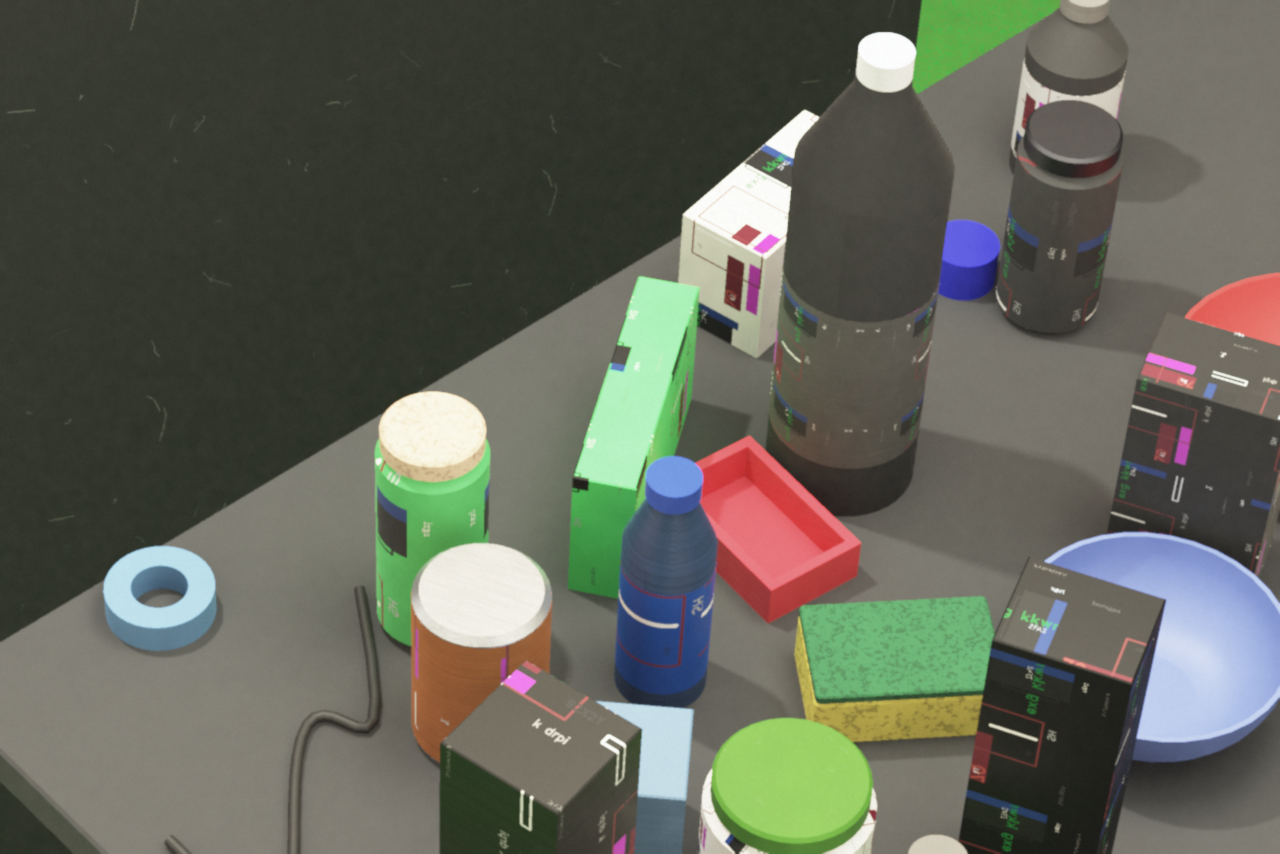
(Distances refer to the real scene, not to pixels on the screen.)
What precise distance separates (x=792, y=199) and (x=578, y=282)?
0.831m

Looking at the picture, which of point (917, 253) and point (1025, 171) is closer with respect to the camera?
point (917, 253)

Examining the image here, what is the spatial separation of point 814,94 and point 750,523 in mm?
862

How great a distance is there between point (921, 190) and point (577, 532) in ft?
0.897

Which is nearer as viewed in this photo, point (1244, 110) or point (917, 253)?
point (917, 253)

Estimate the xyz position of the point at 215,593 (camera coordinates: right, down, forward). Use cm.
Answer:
(-23.7, 9.3, 203.5)

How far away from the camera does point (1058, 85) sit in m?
2.260

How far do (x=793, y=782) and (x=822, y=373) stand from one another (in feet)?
0.955

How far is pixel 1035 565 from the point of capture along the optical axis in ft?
5.906

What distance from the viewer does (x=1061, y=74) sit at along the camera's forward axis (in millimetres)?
2253

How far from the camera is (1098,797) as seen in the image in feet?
5.942

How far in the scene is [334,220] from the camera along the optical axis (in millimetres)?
2546

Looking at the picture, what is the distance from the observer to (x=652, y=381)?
6.742 feet

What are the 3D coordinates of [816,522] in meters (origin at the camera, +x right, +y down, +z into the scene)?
(0.101, 0.055, 2.081)

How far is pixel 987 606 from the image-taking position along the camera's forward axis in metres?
2.015

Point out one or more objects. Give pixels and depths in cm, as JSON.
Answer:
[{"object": "jar", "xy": [1060, 216], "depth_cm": 215.7}]

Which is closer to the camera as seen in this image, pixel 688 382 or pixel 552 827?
pixel 552 827

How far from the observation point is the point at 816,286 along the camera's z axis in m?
1.999
